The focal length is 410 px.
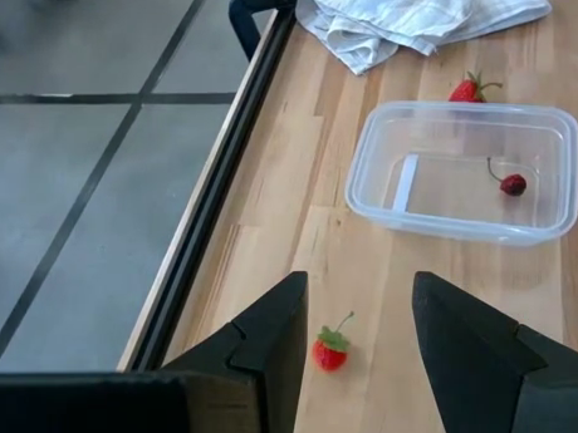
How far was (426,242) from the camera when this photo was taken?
34.3cm

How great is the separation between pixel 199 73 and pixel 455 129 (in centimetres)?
193.1

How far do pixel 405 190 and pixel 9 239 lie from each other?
6.655 ft

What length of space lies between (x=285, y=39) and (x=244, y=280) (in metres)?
0.339

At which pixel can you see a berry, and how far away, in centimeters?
[328,350], 31.2 centimeters

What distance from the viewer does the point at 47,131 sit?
2.254 metres

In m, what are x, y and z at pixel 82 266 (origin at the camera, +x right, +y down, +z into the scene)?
(-0.805, 0.198, 1.678)

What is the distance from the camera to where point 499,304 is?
0.297 metres

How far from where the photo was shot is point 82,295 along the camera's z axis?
63.06 inches

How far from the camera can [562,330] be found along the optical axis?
273 mm

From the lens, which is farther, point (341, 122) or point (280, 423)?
point (341, 122)

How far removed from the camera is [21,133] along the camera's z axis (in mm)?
2309

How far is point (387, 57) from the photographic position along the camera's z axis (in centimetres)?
46.9

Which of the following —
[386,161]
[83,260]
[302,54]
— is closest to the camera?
[386,161]

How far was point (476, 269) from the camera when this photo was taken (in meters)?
0.316

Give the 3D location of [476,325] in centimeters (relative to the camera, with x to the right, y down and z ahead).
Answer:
(3.5, 2.0, 7.1)

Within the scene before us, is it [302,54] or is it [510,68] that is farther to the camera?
[302,54]

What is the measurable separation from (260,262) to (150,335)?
115mm
